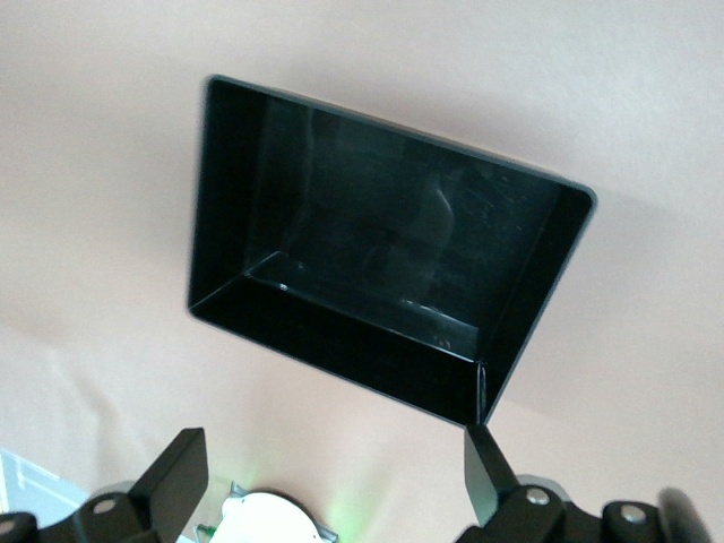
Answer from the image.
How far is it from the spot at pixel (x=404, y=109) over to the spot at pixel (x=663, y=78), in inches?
8.4
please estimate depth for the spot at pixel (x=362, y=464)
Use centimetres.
60.2
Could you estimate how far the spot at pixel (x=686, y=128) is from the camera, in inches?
14.0
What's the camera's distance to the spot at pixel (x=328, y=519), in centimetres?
66.5
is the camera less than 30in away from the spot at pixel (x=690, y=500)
Yes
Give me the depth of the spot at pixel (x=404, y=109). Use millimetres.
416
